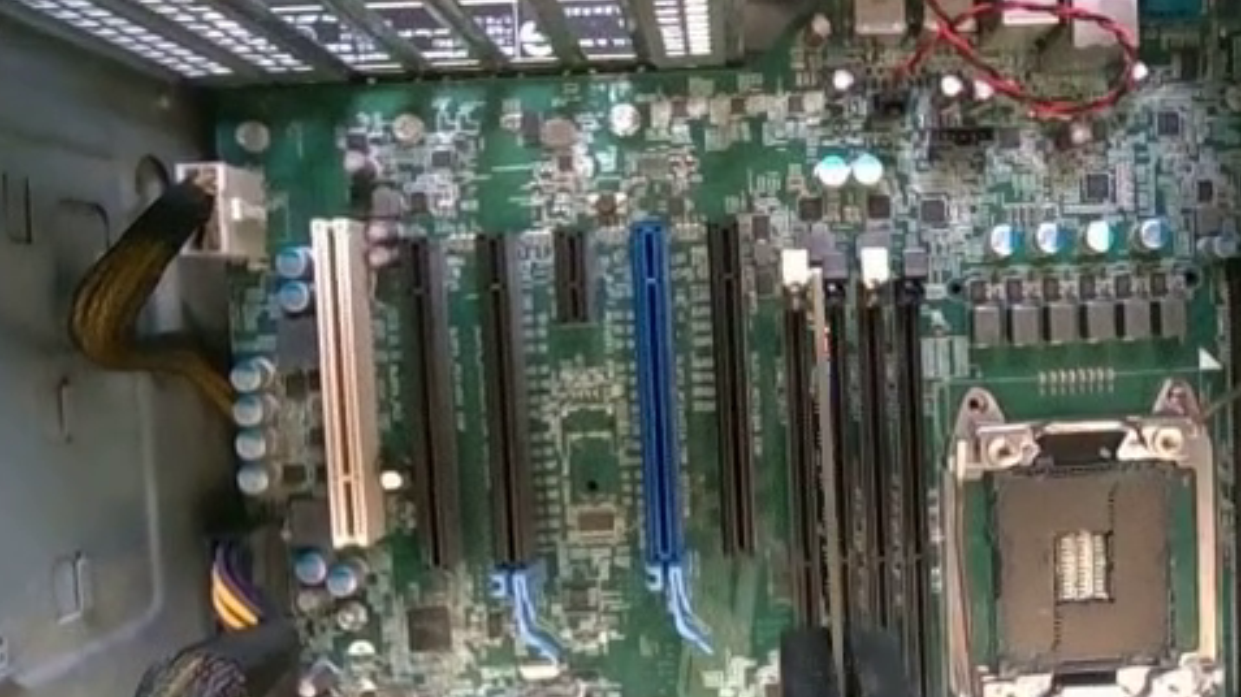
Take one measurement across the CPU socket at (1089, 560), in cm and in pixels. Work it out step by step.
Physical span ≈ 7.9 cm
Opposite edges: (945, 560), (1218, 560)
Span in the image = 1218 - 945 = 273 px
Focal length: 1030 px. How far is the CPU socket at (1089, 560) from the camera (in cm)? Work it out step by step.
Depth = focal length * physical span / span in the image = 1030 * 7.9 / 273 = 29.8 cm
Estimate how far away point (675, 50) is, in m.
0.263
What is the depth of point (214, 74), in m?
0.263
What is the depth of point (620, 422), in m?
0.286
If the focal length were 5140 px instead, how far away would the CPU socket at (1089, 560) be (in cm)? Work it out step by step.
Depth = focal length * physical span / span in the image = 5140 * 7.9 / 273 = 148.7 cm
